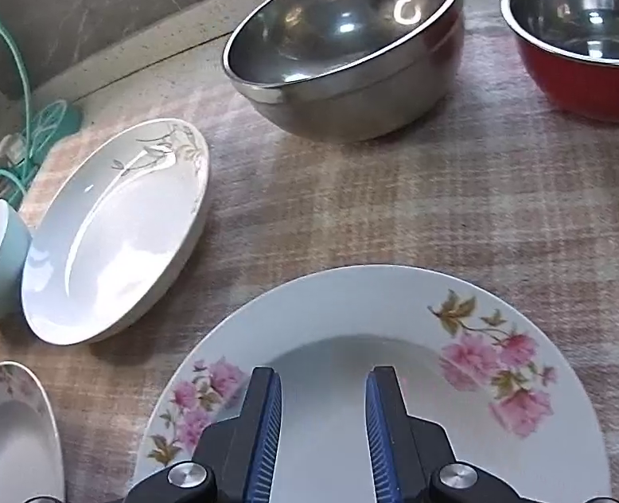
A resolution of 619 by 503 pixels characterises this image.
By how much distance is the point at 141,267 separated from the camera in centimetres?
32.0

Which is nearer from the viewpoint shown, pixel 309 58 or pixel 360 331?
pixel 360 331

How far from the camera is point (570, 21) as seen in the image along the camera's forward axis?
0.236m

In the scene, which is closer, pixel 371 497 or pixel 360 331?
pixel 371 497

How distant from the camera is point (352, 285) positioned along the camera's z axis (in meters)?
0.214

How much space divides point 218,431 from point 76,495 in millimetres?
229

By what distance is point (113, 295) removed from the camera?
0.317 m

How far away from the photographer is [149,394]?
266mm

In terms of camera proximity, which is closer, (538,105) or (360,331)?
(360,331)

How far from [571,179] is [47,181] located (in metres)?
0.468

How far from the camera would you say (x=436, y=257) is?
22.9 cm

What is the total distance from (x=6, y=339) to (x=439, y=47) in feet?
1.295

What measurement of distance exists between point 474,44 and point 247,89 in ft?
0.539

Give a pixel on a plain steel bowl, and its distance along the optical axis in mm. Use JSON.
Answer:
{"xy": [352, 44], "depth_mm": 299}

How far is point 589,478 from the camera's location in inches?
5.24

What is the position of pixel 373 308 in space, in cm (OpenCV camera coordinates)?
(2.7, 2.4, 20.7)

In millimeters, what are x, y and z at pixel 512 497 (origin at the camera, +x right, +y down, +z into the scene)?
(33, 41, 69)

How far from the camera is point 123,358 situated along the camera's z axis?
289 mm
